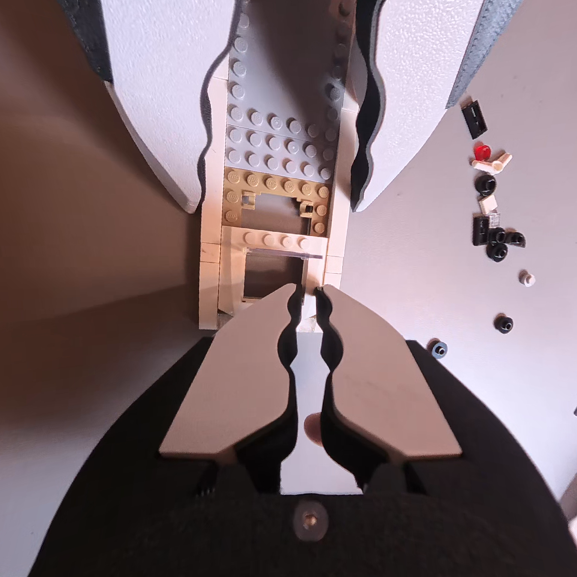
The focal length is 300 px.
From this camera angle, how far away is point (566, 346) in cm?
19.9

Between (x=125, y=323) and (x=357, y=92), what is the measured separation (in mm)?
148

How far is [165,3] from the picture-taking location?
7.3cm

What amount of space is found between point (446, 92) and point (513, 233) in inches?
4.60

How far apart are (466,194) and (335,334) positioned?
0.417 ft

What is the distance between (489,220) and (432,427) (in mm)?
149

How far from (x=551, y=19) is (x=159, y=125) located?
0.206 metres

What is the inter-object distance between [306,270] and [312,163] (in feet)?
0.159

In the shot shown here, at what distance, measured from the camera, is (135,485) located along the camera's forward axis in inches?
2.28

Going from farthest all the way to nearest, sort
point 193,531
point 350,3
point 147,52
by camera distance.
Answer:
point 350,3 → point 147,52 → point 193,531

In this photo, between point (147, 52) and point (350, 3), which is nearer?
point (147, 52)

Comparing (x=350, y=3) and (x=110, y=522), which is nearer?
(x=110, y=522)

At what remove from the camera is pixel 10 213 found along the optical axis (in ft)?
0.423

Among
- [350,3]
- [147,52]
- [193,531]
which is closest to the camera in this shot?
[193,531]

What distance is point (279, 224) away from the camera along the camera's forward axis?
14.8 centimetres

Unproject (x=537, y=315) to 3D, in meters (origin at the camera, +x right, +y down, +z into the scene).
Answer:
(0.167, 0.019, 0.189)

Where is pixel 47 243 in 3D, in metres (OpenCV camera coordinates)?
(-0.097, -0.017, 0.133)

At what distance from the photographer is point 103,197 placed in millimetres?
134

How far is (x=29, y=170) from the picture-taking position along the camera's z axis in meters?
0.128

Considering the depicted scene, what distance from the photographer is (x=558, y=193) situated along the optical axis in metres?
0.175

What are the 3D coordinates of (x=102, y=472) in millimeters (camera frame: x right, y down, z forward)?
(-36, 37, 61)

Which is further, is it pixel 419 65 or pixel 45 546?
pixel 419 65

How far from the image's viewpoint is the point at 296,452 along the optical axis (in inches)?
6.74
